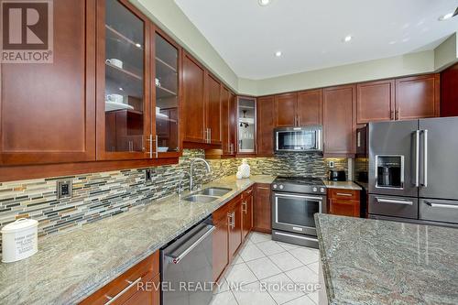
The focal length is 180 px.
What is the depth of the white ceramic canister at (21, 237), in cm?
82.0
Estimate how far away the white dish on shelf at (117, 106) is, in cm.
117.8
